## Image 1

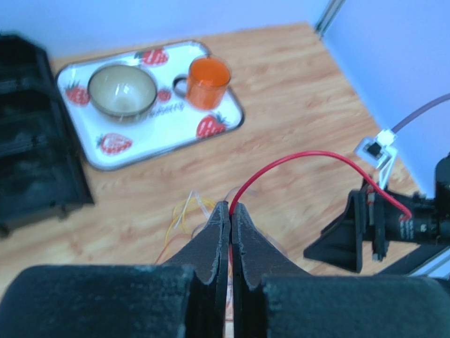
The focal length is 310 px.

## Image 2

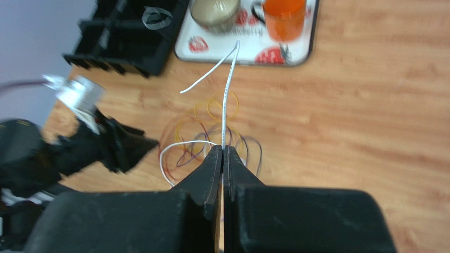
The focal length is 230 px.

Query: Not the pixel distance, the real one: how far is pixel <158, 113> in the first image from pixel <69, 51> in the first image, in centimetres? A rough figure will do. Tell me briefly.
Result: Close to 24 cm.
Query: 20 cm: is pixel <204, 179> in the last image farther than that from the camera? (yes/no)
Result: No.
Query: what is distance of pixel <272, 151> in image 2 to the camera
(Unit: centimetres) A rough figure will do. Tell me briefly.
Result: 47 cm.
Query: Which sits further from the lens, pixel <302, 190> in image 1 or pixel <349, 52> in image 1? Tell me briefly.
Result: Looks like pixel <349, 52> in image 1.
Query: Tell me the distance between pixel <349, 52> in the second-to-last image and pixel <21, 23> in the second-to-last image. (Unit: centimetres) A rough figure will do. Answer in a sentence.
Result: It comes to 83 cm.
